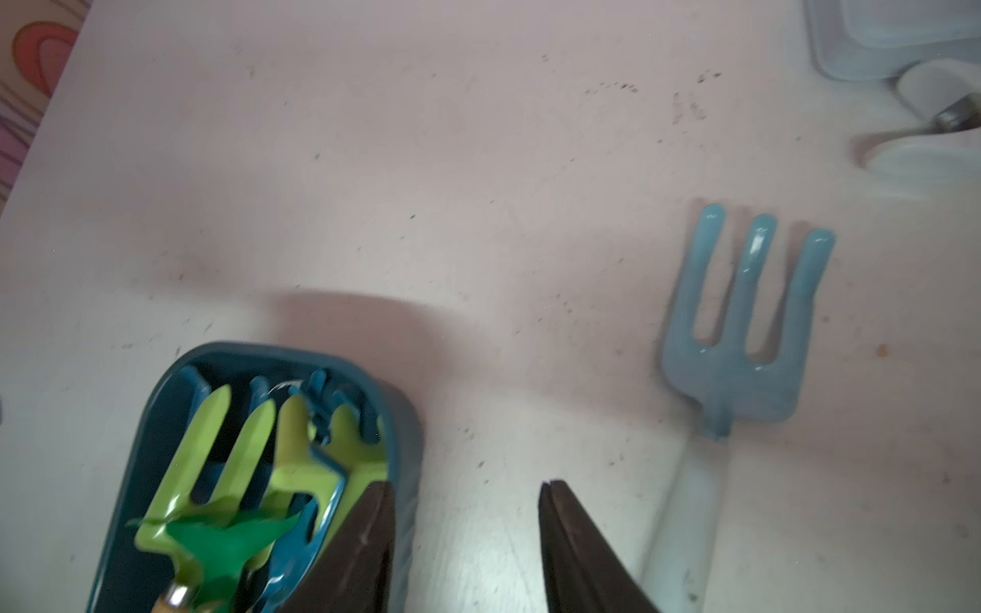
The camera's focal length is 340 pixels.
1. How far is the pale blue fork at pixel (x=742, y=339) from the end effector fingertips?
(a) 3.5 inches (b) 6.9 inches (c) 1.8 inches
b
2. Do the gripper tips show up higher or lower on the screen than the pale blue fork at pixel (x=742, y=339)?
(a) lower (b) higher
a
